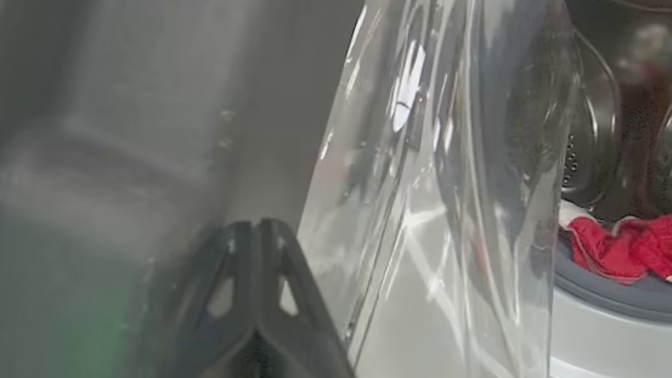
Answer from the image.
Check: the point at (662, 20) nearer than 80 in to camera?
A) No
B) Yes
B)
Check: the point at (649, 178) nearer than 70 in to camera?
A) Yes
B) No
A)
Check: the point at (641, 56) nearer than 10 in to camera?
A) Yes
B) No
B)
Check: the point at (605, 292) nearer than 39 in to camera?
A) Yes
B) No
A)
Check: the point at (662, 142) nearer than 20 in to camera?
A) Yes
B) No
B)
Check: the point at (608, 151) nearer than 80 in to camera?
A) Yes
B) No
A)
